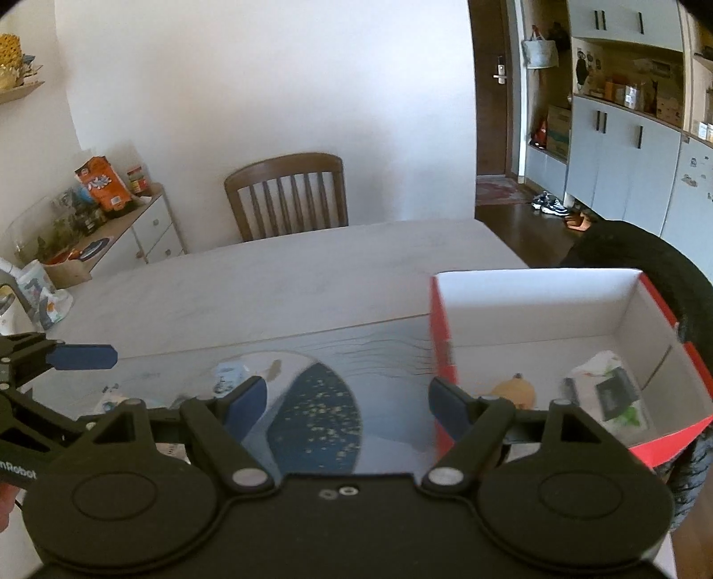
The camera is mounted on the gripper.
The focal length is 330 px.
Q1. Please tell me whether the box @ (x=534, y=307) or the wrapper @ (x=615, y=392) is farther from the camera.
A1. Of the two, the box @ (x=534, y=307) and the wrapper @ (x=615, y=392), the farther is the box.

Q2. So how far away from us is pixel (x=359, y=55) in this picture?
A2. The depth of pixel (x=359, y=55) is 93.9 centimetres.

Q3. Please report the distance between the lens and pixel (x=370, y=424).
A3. In this image, the depth of pixel (x=370, y=424) is roughly 33.2 centimetres.

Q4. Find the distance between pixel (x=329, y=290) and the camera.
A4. The distance from the camera to pixel (x=329, y=290) is 51.7 centimetres.

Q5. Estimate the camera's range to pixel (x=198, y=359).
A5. From the lens, pixel (x=198, y=359) is about 43.4 centimetres away.

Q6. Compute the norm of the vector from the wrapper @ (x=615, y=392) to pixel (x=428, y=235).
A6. Measured in 3D, the distance from the wrapper @ (x=615, y=392) to pixel (x=428, y=235) is 44.1 centimetres.

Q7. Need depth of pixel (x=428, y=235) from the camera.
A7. The depth of pixel (x=428, y=235) is 61.3 centimetres.

